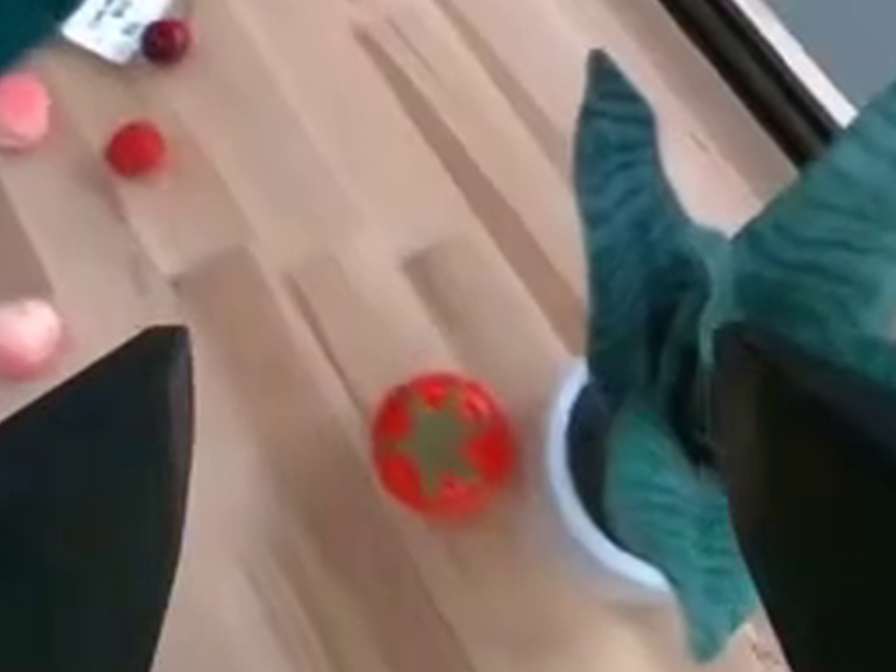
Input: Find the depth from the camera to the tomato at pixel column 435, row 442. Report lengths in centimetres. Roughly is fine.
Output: 43 centimetres
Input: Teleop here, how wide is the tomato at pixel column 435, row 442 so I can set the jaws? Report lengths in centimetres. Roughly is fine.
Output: 5 centimetres
